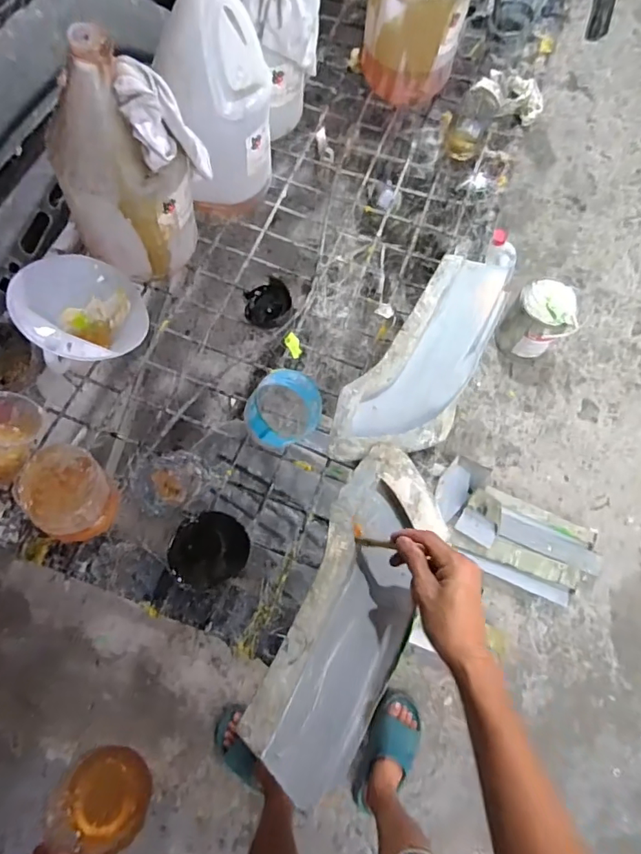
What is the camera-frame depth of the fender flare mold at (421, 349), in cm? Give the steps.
Opposite edges: (509, 244), (332, 458)
Actual size across the line of sight: about 38.5 cm
Size in pixels = sqrt((509 - 332)^2 + (458 - 244)^2) = 278 px
Focal length: about 490 px
Depth = focal length * actual size / size in pixels = 490 * 38.5 / 278 = 67.9 cm
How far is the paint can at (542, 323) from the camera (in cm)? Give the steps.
Opposite edges: (498, 327), (578, 327)
Actual size across the line of sight: about 23.8 cm
Size in pixels = 578 - 498 = 80 px
Depth = focal length * actual size / size in pixels = 490 * 23.8 / 80 = 145.8 cm
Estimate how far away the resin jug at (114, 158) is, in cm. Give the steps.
Opposite edges: (73, 23), (171, 281)
Actual size across the line of sight: about 33.4 cm
Size in pixels = sqrt((171 - 73)^2 + (281 - 23)^2) = 276 px
Depth = focal length * actual size / size in pixels = 490 * 33.4 / 276 = 59.3 cm
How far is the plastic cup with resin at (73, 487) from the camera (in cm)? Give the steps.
Opposite edges: (13, 493), (119, 493)
Actual size across the line of sight: about 11.7 cm
Size in pixels = 119 - 13 = 106 px
Depth = focal length * actual size / size in pixels = 490 * 11.7 / 106 = 54.1 cm
